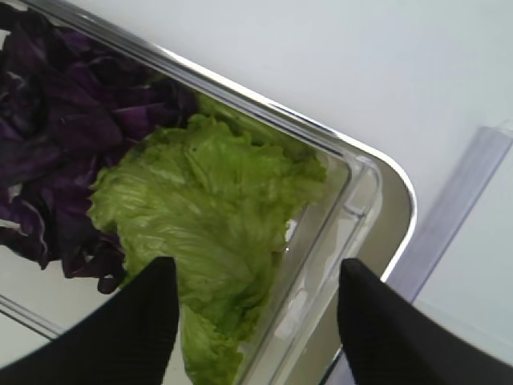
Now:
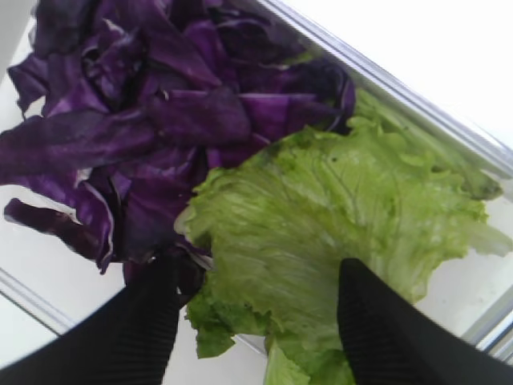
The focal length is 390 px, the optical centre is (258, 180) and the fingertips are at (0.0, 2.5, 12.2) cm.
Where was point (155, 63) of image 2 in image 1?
[51, 98]
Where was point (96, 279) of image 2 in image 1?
[46, 277]
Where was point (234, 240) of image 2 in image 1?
[131, 222]
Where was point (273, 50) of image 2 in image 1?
[131, 75]
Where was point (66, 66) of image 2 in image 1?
out of view
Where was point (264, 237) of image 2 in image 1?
[152, 216]
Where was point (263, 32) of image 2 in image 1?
[117, 64]
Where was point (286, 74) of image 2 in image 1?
[148, 91]
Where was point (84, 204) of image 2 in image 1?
[26, 218]
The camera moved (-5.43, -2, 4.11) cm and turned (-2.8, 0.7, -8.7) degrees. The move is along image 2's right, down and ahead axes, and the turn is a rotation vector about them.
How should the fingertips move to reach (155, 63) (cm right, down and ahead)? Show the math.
Match in image 1: (51, 98)
Lens distortion: small
Corrected for the turn = (51, 98) rotated by (2.8, -0.7, 8.7) degrees = (59, 46)
Shift in x = 59 - 155 = -96 px
Pixels from centre = 59 - 258 = -199 px
Depth = (focal length * move right - pixels from centre * move ahead) / shift = (390 * (-5.43) - (-199) * 4.11) / (-96) = (-2117.7 - (-817.89)) / (-96) = -1299.81 / (-96) = 13.5 cm
Right of the camera = (x - centre x) * depth / focal length = (155 - 258) * 13.5 / 390 = -3.6 cm
Down from the camera = (y - centre y) * depth / focal length = (63 - 180) * 13.5 / 390 = -4.0 cm
Offset = (right, down, depth) - fingertips = (-3.6, -4.0, 13.5) - (0.0, 2.5, 12.2) = (-3.6, -6.5, 1.3) cm
Between the fingers? no
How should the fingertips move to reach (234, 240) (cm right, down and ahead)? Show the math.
Match in image 1: (131, 222)
Lens distortion: small
Corrected for the turn = (131, 222) rotated by (2.8, -0.7, 8.7) degrees = (123, 183)
Shift in x = 123 - 234 = -111 px
Pixels from centre = 123 - 258 = -135 px
Depth = (focal length * move right - pixels from centre * move ahead) / shift = (390 * (-5.43) - (-135) * 4.11) / (-111) = (-2117.7 - (-554.85)) / (-111) = -1562.85 / (-111) = 14.1 cm
Right of the camera = (x - centre x) * depth / focal length = (234 - 258) * 14.1 / 390 = -0.9 cm
Down from the camera = (y - centre y) * depth / focal length = (240 - 180) * 14.1 / 390 = 2.2 cm
Offset = (right, down, depth) - fingertips = (-0.9, 2.2, 14.1) - (0.0, 2.5, 12.2) = (-0.9, -0.3, 1.9) cm
Between the fingers? no
